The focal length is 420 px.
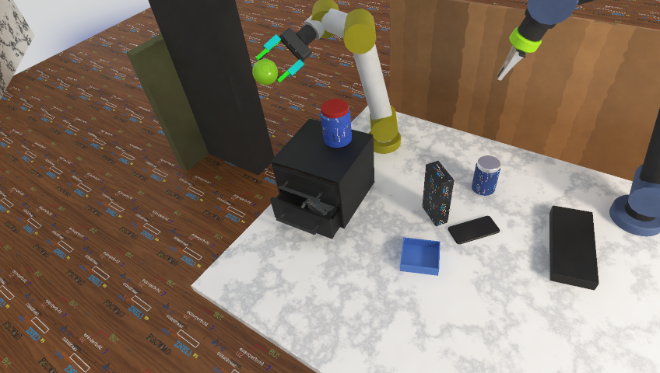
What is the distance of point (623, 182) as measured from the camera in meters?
1.362

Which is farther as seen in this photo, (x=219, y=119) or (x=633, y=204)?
(x=219, y=119)

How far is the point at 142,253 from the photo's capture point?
2416mm

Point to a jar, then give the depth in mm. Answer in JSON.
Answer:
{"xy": [336, 123], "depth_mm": 1226}

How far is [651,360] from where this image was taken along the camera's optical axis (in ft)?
3.209

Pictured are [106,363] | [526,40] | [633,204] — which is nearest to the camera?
[526,40]

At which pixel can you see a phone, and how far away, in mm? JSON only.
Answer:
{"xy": [473, 230], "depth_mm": 1275}

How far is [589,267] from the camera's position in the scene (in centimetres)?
112.2

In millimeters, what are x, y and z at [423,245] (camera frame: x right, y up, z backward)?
(275, -174, -1255)

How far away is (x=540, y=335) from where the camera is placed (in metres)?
1.043

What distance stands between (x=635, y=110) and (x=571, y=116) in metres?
0.190

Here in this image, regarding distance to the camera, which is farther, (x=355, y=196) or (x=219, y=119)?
(x=219, y=119)

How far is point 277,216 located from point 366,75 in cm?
53.8

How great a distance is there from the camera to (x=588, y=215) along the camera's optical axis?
1241 millimetres

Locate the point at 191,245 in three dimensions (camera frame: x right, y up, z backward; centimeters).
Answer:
(-78.8, -34.0, -242.2)

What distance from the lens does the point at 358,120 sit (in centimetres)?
172.8

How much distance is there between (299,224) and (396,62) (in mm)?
903

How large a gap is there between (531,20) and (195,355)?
1872mm

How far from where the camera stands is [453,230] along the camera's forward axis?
4.205 feet

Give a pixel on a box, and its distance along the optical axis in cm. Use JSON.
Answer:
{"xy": [573, 248], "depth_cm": 116.8}
